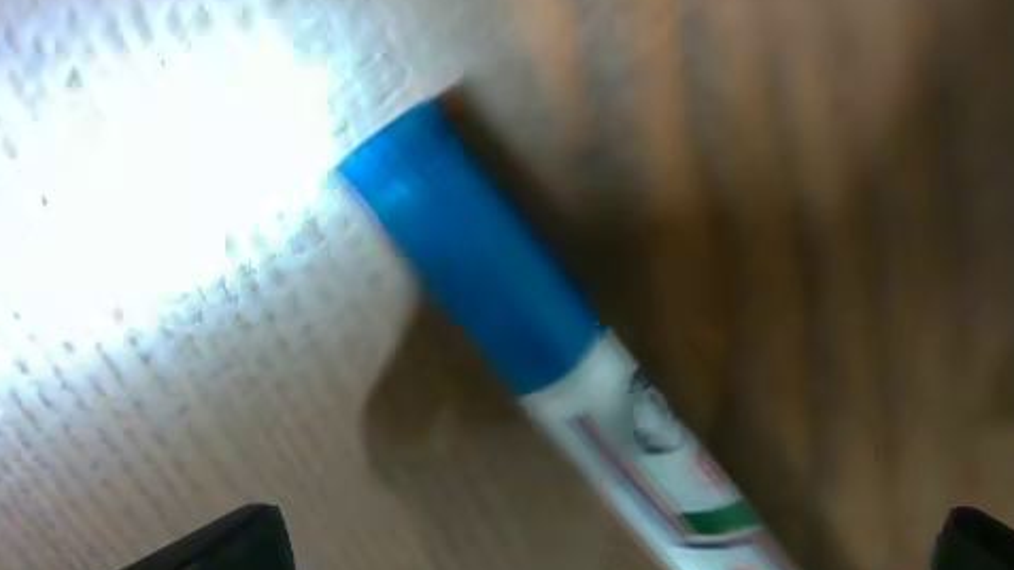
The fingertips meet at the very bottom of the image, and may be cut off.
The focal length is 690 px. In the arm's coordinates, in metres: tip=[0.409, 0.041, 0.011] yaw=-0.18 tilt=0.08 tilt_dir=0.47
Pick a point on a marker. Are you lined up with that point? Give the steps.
Marker: pixel (558, 398)
Going straight down, the gripper lands at: (593, 496)
Gap right in the picture ≈ -0.005 m
Gap up in the picture ≈ 0.018 m
Picture right, in the arm's axes = (cos(yaw), sin(yaw)) = (cos(-0.18), sin(-0.18)) = (0.984, -0.179)
Picture up, in the arm's axes = (-sin(yaw), cos(yaw)) = (0.179, 0.984)
Move = gap right × picture right + gap up × picture up = -0.005 × (0.984, -0.179) + 0.018 × (0.179, 0.984) = (-0.002, 0.019) m
New position = tip + move = (0.409, 0.041) + (-0.002, 0.019) = (0.407, 0.060) m
Length of the move = √((-0.002)² + 0.019²) = 0.019 m
Lined up (within 0.02 m)? 0.019 < 0.02, so yes
